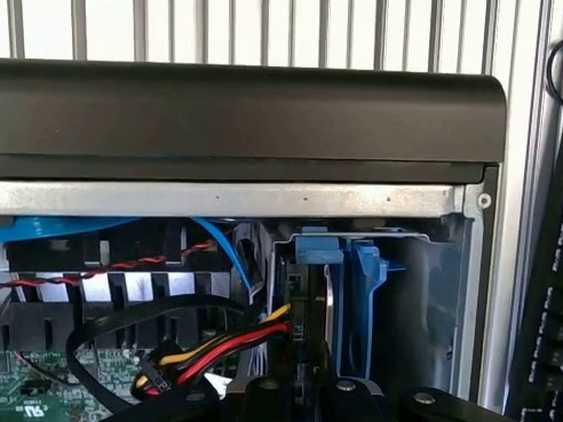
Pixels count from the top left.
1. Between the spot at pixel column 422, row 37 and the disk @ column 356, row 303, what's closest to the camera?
It's the disk @ column 356, row 303.
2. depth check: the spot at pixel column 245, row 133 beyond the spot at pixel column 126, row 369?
No
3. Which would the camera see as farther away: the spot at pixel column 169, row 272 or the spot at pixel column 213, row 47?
The spot at pixel column 213, row 47 is further away.
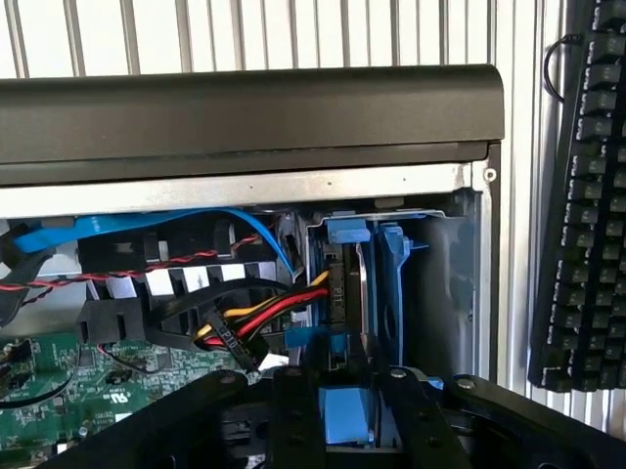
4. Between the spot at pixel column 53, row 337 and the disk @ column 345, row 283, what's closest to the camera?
It's the disk @ column 345, row 283.
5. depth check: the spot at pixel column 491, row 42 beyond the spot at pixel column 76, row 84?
Yes
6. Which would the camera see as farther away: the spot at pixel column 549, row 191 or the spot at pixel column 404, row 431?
The spot at pixel column 549, row 191 is further away.
